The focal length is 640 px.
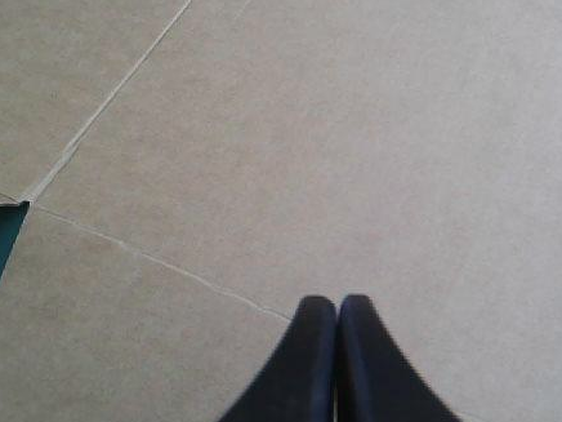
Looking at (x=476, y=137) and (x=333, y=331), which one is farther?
(x=476, y=137)

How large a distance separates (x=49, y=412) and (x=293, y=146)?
0.468ft

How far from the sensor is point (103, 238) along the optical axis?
0.276m

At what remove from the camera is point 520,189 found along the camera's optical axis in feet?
0.890

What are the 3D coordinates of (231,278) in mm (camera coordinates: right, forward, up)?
(-20, 263, -27)

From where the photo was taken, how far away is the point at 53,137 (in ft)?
0.989

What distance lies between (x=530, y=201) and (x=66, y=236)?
7.78 inches

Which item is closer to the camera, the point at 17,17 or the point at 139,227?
the point at 139,227

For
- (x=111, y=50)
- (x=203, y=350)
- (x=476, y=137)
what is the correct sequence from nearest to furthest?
1. (x=203, y=350)
2. (x=476, y=137)
3. (x=111, y=50)

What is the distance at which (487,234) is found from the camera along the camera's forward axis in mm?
263

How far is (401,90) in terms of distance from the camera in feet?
0.984

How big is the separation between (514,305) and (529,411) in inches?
1.55

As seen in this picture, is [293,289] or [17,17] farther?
[17,17]

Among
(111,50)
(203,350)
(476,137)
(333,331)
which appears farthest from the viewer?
(111,50)

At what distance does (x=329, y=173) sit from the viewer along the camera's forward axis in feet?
0.925

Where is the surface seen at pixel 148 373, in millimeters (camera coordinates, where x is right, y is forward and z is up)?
(-49, 248, -60)

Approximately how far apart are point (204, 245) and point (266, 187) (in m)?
0.037

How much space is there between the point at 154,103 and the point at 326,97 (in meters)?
0.082

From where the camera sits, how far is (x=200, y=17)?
33.1 centimetres

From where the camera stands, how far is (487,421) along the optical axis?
0.754 feet

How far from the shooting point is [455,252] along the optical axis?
0.260 m

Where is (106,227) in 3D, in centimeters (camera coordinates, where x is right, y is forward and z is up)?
(-7.4, 27.8, -0.7)

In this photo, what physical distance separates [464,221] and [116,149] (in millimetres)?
159
